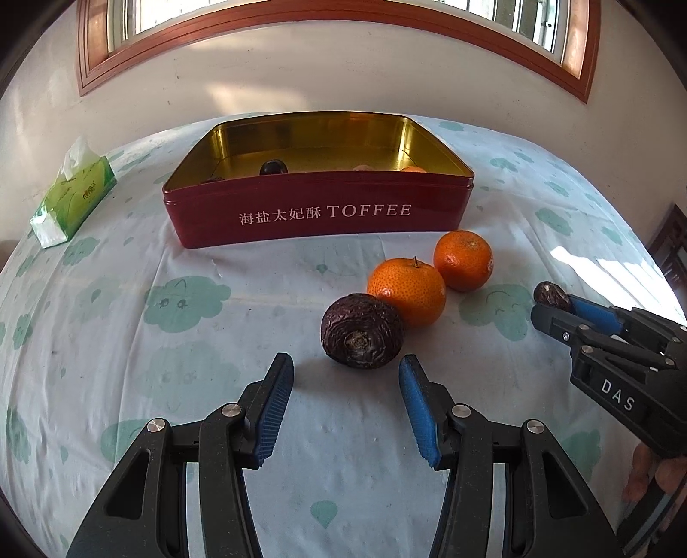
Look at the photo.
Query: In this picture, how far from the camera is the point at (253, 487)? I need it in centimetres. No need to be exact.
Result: 9 centimetres
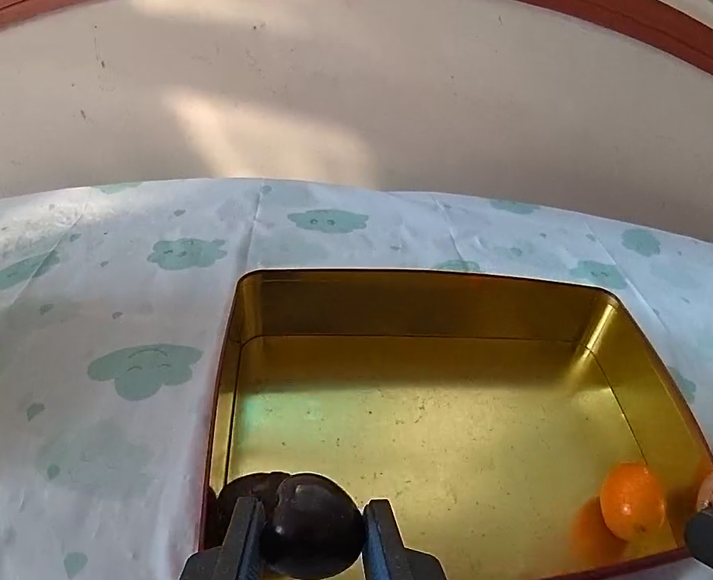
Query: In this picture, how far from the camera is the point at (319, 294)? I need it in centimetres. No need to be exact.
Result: 27 centimetres
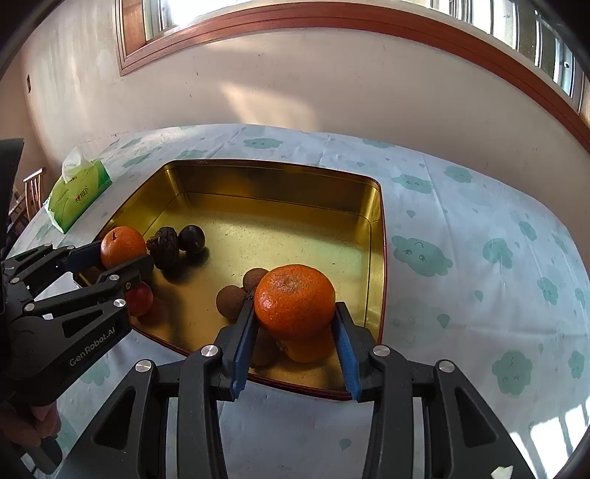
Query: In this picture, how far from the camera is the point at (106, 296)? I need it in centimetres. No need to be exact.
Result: 9 centimetres
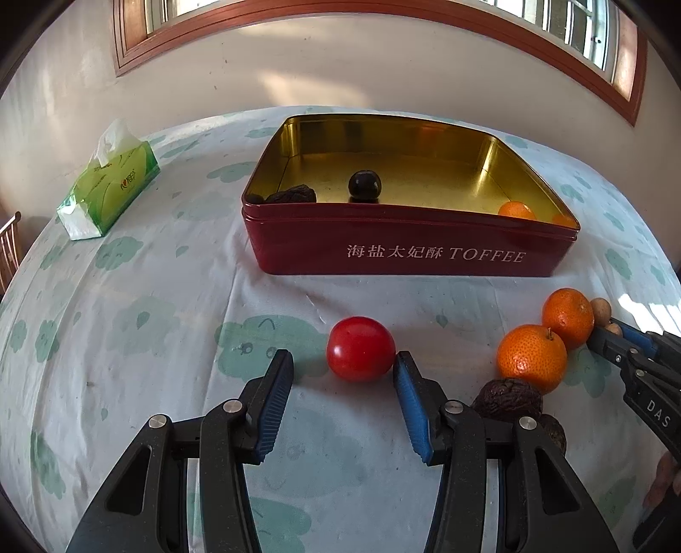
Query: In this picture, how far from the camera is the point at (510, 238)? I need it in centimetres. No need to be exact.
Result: 13 centimetres
